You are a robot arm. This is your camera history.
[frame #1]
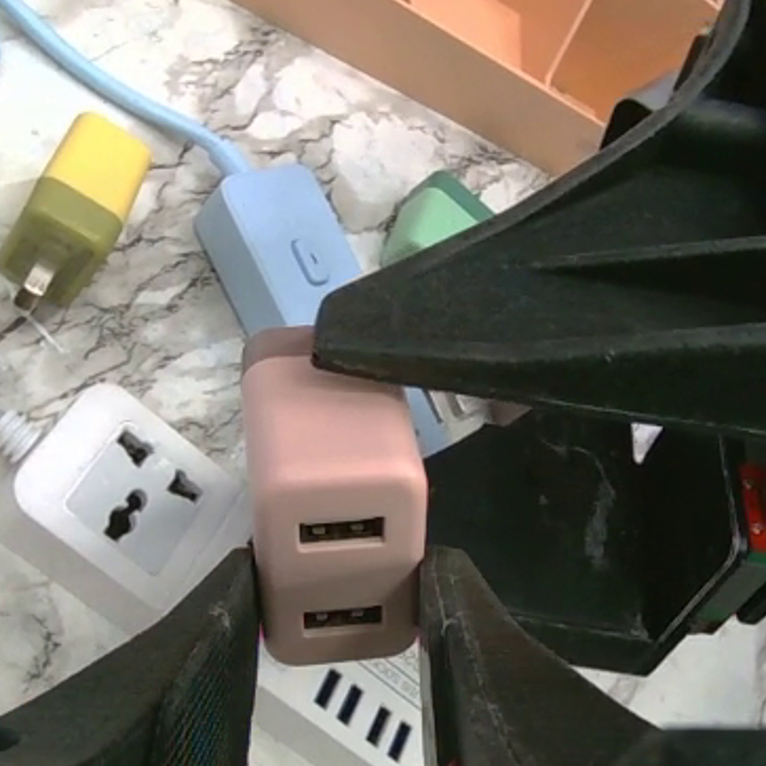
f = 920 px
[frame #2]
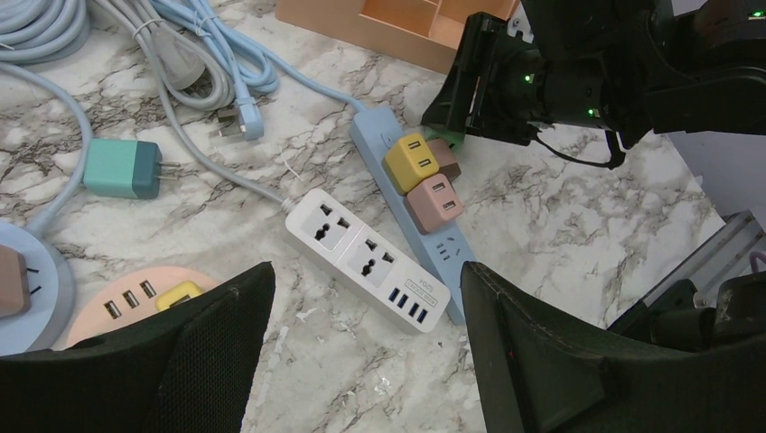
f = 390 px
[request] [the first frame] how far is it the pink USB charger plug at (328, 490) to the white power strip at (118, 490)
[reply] 5.8 inches.
